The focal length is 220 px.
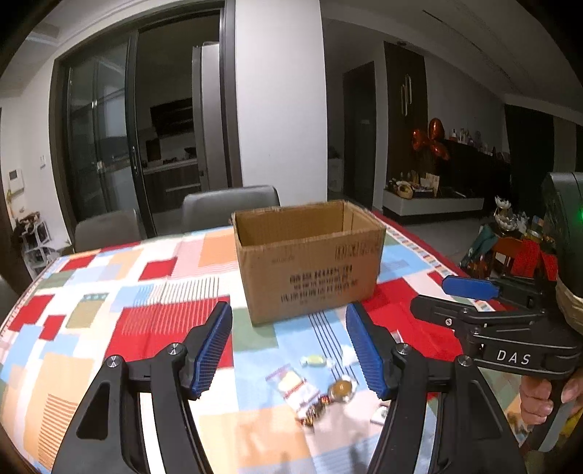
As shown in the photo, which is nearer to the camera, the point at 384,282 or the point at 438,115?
the point at 384,282

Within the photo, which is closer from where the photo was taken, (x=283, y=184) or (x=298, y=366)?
(x=298, y=366)

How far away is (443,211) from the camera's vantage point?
239.4 cm

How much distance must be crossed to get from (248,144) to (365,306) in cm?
126.0

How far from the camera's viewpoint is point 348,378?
0.868ft

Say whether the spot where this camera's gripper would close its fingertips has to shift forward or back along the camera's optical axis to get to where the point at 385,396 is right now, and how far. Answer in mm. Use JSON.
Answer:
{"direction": "back", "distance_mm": 70}

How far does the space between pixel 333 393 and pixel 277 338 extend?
0.132m

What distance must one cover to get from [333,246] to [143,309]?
399 mm

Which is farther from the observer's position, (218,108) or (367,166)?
(367,166)

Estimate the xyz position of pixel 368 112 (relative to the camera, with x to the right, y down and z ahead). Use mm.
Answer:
(1080, -1819, 2488)

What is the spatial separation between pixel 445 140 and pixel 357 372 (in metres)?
3.174

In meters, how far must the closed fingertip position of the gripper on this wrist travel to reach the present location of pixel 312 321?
0.258

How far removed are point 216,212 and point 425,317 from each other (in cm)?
76.3

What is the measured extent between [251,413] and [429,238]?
2.568m

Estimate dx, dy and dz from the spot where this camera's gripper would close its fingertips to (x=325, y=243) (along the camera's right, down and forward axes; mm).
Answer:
(52, -42, 180)

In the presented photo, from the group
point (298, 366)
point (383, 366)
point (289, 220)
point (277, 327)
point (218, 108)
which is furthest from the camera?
point (218, 108)

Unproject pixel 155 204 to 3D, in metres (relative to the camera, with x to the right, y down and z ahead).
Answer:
(-2.127, -0.699, 3.069)

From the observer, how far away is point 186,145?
3098 mm

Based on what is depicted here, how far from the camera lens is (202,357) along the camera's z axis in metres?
0.075

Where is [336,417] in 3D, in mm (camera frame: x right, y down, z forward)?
(60, 210, 215)

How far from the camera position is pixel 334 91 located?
2.961m

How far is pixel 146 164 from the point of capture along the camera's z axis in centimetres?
305.9

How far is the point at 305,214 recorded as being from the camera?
1.453ft

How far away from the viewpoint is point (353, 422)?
206 mm

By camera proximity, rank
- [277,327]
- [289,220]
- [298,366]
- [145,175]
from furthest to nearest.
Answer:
[145,175] → [289,220] → [277,327] → [298,366]

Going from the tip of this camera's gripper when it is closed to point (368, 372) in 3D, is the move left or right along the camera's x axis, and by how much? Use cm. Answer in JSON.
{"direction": "right", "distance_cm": 3.4}

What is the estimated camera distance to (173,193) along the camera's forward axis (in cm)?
308.9
